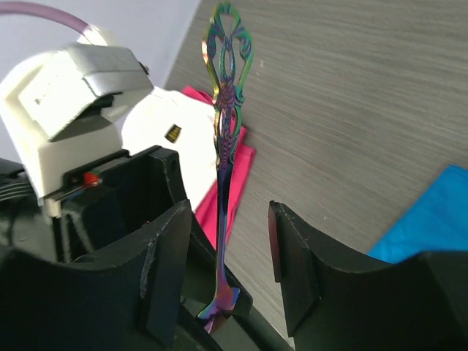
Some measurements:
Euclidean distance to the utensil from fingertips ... 6 cm.
